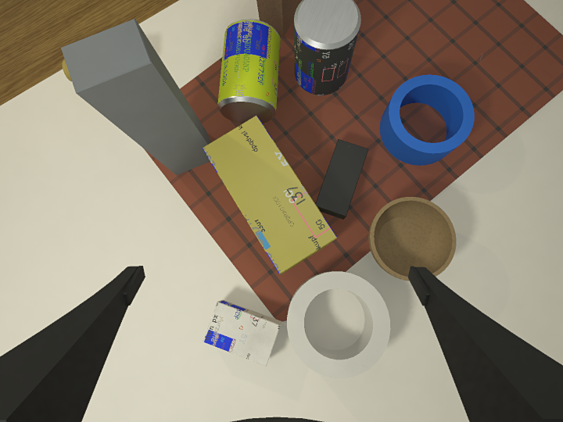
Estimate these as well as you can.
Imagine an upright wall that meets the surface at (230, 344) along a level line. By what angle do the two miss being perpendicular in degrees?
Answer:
0°.
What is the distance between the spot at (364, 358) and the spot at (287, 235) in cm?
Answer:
15.7 cm.
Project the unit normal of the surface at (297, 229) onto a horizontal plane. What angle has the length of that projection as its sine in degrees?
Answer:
0°.
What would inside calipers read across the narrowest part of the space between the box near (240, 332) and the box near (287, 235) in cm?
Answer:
5.5 cm.
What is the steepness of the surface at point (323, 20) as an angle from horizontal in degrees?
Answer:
0°.
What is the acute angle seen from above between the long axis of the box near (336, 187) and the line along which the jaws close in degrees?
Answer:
70°.
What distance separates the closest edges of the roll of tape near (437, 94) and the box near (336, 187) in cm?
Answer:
2.9 cm.
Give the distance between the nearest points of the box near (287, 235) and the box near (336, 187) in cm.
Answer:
0.5 cm.
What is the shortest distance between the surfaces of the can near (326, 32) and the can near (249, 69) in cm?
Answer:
1.9 cm.
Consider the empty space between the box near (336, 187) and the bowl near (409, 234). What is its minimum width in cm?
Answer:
3.1 cm.
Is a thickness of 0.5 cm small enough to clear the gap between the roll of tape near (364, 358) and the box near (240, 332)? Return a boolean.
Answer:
True
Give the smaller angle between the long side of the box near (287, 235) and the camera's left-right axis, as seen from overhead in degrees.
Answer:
58°.
